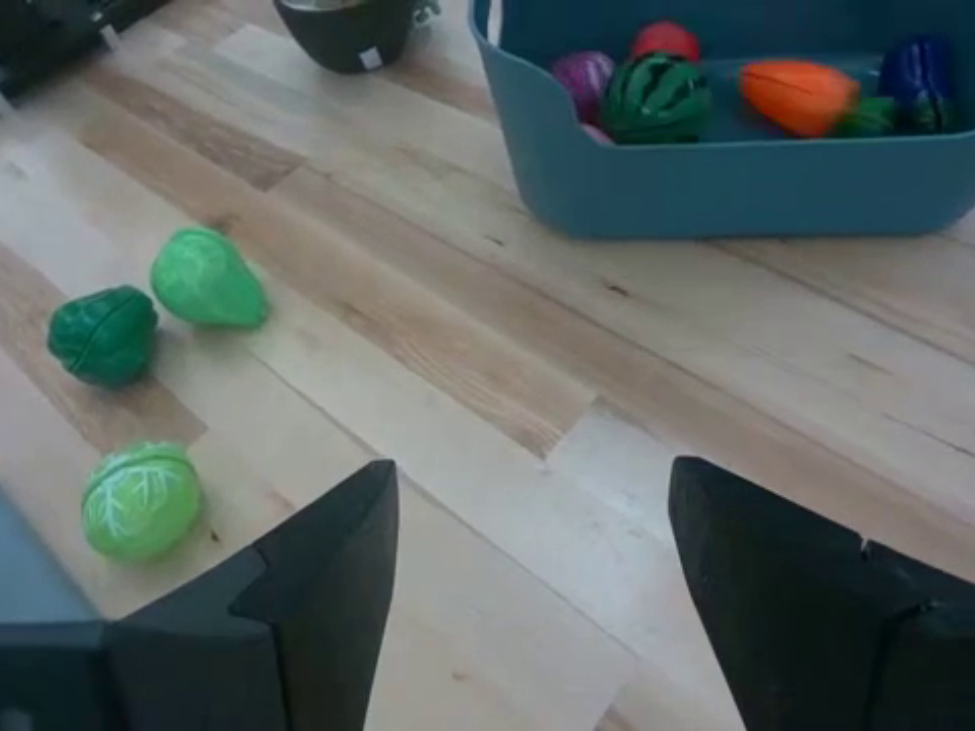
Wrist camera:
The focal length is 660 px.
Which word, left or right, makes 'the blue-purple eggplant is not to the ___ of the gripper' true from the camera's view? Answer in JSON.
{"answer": "left"}
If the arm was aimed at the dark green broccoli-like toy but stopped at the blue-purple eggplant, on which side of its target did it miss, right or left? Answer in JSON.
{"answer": "right"}
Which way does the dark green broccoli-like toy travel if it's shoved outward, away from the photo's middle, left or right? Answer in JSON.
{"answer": "left"}
